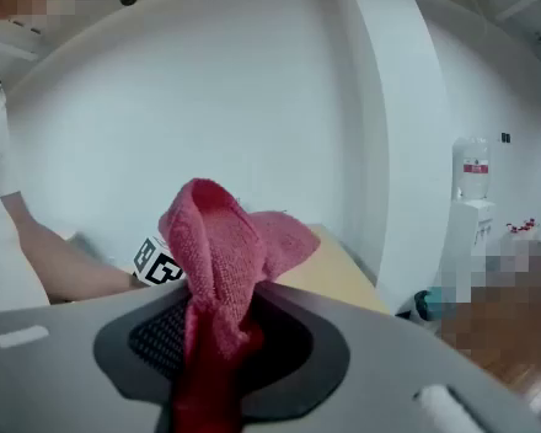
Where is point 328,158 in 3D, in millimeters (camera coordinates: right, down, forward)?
(384, -363, 1168)

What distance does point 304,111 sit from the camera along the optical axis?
107.8 centimetres

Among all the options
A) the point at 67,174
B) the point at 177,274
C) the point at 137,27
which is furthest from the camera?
the point at 67,174

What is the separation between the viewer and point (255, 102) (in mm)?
1042

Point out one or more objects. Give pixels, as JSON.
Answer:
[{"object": "cloth", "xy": [225, 244]}]

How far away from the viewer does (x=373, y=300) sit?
55.3 cm

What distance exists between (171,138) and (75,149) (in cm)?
103.9

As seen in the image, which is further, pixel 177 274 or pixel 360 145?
pixel 360 145

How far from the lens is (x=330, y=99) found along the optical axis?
41.87 inches

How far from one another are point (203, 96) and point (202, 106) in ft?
0.228

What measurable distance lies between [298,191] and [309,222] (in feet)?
0.726

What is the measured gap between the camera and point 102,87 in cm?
88.2

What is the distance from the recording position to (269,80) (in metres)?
1.007

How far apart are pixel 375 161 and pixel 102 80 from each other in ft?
6.987

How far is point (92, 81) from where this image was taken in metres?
0.846

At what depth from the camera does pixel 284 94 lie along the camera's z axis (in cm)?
103.9

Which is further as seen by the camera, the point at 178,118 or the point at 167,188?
the point at 167,188

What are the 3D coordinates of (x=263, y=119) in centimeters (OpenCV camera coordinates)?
(-2.3, -60.3, 107.8)
